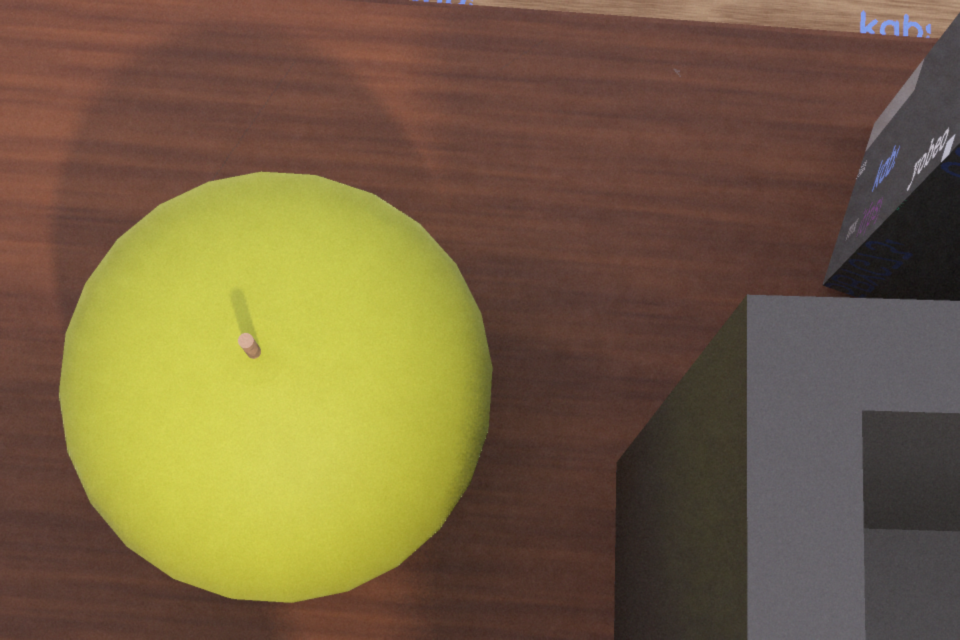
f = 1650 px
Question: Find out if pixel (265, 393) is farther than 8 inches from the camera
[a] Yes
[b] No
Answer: a

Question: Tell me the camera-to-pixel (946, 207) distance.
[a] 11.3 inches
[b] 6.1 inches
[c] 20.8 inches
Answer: a

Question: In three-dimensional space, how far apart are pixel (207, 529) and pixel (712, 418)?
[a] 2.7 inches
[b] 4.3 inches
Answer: b

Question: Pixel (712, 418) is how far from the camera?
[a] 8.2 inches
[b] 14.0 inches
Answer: a

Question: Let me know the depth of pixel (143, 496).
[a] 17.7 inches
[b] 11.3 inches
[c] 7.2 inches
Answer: b

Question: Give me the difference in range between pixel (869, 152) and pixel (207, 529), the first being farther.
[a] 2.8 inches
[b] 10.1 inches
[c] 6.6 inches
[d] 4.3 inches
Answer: a

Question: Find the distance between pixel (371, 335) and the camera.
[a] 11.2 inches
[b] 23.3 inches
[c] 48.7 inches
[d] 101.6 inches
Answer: a

